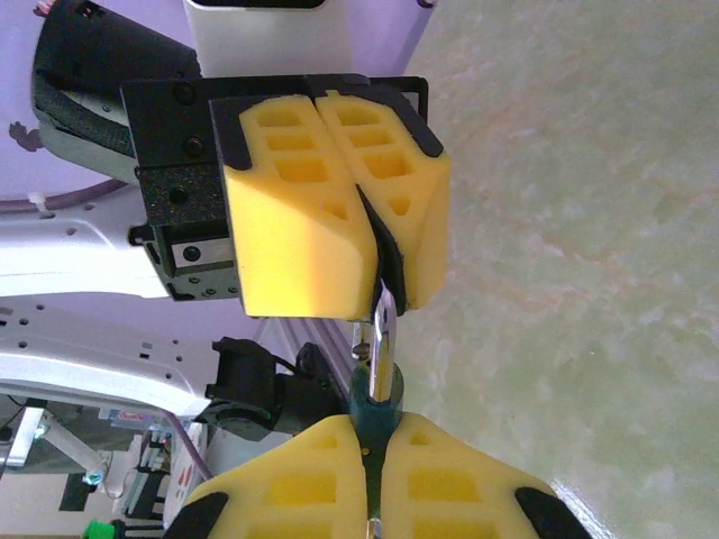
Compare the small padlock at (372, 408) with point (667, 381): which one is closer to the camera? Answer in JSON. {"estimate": "small padlock at (372, 408)"}
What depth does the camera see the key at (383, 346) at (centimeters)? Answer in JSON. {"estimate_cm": 7.9}
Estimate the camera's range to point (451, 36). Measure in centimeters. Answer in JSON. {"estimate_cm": 53.8}
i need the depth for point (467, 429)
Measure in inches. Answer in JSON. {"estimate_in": 12.9}
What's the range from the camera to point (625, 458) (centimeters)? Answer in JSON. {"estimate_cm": 23.2}
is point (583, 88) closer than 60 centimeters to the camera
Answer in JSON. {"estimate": true}
